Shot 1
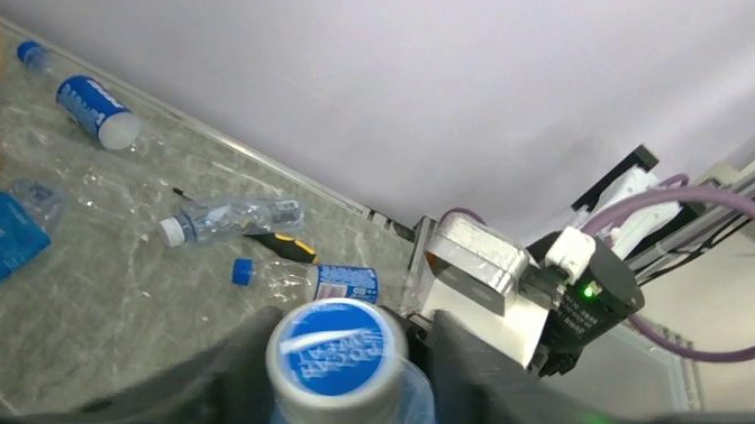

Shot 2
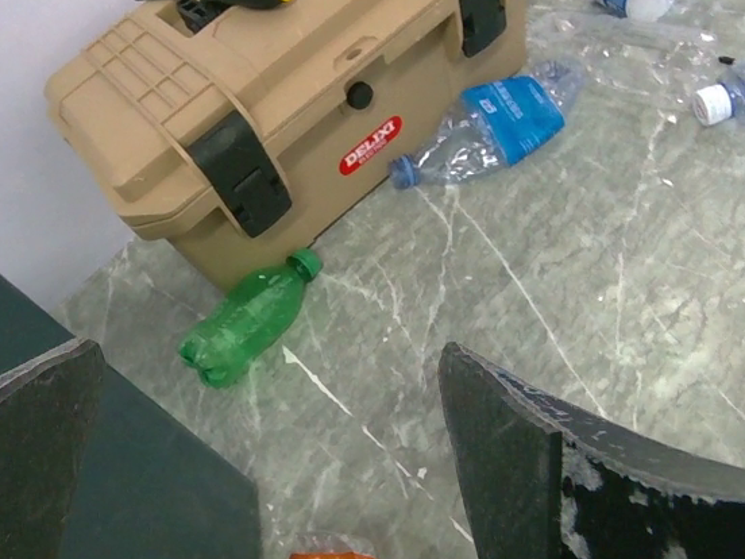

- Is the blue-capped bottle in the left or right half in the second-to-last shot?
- Left.
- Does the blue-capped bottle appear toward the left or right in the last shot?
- Right.
